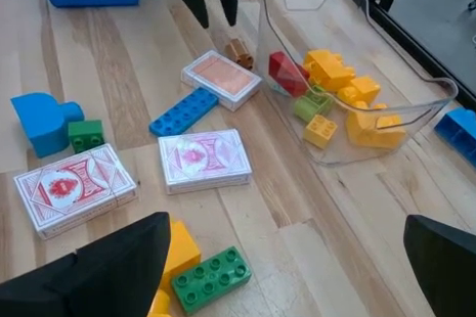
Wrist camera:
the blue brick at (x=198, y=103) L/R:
left
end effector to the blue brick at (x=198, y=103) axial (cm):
33.1
